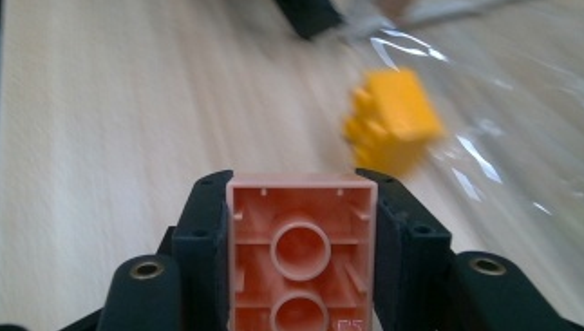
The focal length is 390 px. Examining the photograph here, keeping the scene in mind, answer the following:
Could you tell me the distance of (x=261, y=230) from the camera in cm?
8.7

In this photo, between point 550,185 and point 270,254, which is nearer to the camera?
point 270,254

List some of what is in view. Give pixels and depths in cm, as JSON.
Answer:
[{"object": "yellow brick", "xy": [389, 120], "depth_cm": 14.1}, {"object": "salmon-orange brick", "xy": [299, 277], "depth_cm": 8.2}]

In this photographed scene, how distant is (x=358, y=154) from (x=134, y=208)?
91mm

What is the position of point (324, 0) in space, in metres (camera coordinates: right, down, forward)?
(0.014, -0.074, 0.180)

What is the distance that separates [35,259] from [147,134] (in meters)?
0.06

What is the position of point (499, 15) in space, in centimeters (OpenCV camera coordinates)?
(11.7, -8.5, 23.3)

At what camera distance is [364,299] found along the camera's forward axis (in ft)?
0.28

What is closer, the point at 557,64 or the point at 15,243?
the point at 15,243

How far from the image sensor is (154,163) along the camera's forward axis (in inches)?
6.10

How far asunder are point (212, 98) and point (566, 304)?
15.8cm

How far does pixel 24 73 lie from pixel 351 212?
0.17 m

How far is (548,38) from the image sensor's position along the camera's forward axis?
0.23m

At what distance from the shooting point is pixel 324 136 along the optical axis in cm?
17.3

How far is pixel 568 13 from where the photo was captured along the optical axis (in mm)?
240

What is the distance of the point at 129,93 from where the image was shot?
0.17m

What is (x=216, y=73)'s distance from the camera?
0.607ft

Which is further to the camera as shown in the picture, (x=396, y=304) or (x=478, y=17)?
(x=478, y=17)
